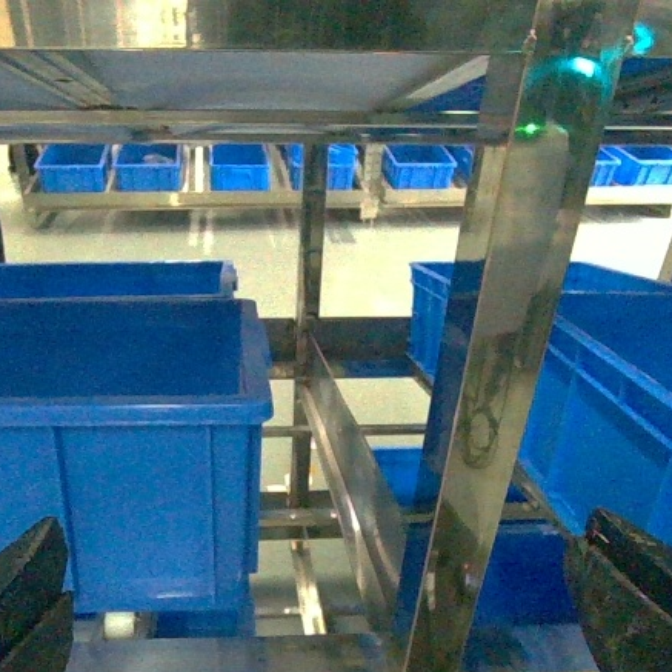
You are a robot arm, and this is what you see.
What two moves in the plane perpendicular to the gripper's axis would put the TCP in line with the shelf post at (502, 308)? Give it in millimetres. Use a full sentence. It's 97 mm to the right and 44 mm down in the gripper's frame.
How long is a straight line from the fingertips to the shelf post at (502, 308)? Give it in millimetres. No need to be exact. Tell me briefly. Around 215 mm, I'd say.
